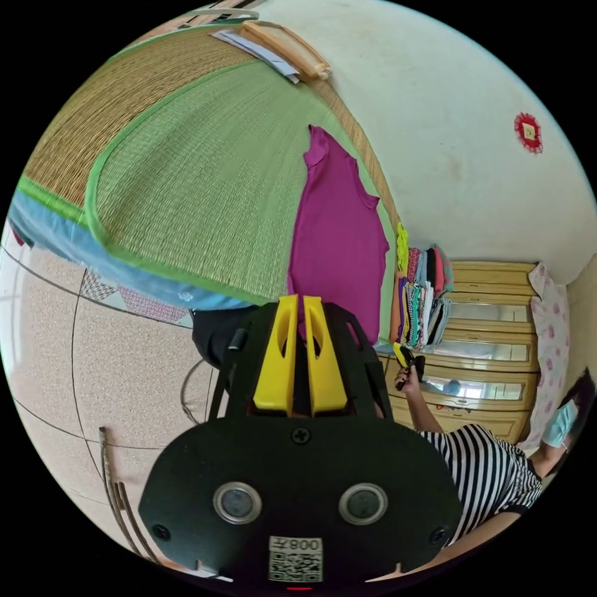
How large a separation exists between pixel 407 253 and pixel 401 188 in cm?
68.4

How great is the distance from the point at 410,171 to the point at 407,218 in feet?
2.038

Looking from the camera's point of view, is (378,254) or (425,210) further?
(425,210)

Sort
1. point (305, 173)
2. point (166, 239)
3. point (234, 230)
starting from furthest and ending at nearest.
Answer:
point (305, 173), point (234, 230), point (166, 239)

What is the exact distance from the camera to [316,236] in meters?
0.458

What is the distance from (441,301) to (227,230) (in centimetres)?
202.4

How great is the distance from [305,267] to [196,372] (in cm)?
91.7

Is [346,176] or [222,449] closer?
[222,449]

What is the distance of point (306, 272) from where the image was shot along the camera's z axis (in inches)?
16.86

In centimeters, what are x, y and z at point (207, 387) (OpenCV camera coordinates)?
(-58.1, 51.9, 92.2)

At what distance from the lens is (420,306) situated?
3.844 feet

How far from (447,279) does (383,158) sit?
4.570ft

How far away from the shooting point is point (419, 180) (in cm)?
103.7

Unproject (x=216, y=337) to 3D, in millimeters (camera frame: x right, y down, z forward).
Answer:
(-196, 80, 373)

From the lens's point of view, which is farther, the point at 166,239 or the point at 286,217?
the point at 286,217

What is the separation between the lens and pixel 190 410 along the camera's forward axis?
828 mm

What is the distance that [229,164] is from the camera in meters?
0.255

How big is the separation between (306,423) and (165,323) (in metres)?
1.002

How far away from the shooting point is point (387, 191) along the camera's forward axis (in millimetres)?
1176

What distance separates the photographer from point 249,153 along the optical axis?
28.6 cm

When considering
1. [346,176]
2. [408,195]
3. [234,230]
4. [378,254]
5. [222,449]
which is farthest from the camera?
[408,195]

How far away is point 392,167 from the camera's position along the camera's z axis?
1.031m

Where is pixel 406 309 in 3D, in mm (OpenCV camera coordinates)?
(819, 46, 1214)
